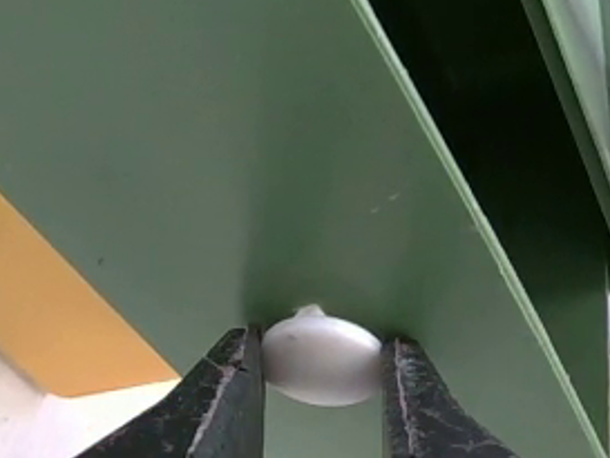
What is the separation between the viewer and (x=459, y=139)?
30.8cm

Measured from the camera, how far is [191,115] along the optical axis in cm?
12.2

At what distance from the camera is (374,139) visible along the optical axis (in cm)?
12.1

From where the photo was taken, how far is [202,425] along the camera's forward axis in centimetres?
10.0

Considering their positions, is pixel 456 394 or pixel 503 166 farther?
pixel 503 166

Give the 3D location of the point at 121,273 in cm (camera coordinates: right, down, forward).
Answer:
(-3.0, 0.7, 14.5)

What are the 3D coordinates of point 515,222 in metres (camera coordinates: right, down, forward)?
(0.064, -0.002, 0.266)

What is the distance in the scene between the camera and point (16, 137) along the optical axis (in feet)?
0.425

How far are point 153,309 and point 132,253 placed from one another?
1.3cm

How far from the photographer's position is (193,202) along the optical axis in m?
0.133

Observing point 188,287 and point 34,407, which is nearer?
point 188,287

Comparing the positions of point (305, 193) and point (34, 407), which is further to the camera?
point (34, 407)

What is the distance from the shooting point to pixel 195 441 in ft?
0.313

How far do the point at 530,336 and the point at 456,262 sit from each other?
22 mm

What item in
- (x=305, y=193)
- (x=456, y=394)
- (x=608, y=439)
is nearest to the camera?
(x=305, y=193)

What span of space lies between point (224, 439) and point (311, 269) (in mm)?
42

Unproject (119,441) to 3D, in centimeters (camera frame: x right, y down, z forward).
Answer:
(-2.0, 2.3, 9.6)

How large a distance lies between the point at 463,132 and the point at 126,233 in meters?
0.193

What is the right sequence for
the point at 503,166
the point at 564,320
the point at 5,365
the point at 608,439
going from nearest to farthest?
the point at 608,439
the point at 564,320
the point at 503,166
the point at 5,365

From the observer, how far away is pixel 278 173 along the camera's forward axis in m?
0.127

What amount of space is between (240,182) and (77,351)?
7.69 inches

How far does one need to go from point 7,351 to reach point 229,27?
234 millimetres

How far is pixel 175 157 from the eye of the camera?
0.128 metres
